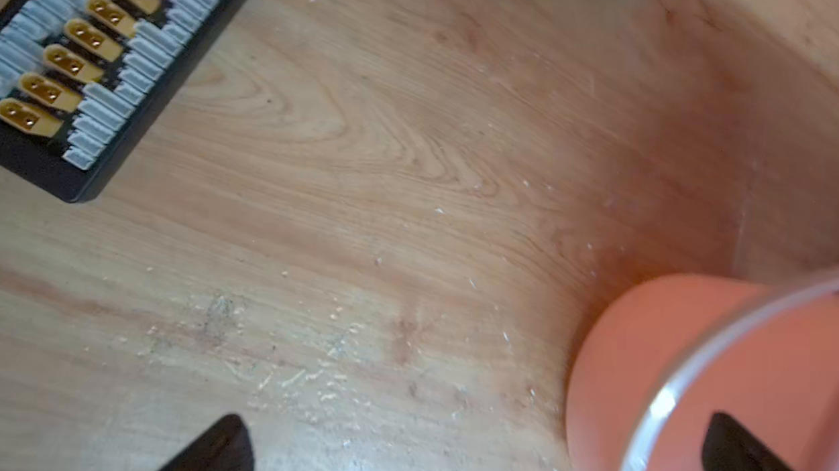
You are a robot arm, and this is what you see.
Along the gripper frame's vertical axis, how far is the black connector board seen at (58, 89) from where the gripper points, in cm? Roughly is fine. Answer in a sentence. Relative to where the jaws point in the wrist view, the black connector board seen at (58, 89) is 3 centimeters up.
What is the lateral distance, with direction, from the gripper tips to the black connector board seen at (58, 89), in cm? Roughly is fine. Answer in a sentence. The sideways correction needed to align the end effector with the black connector board seen at (58, 89) is 19 centimeters left.
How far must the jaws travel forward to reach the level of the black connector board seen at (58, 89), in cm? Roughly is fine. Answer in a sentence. The approach depth from the fingertips to the black connector board seen at (58, 89) is about 14 centimeters.
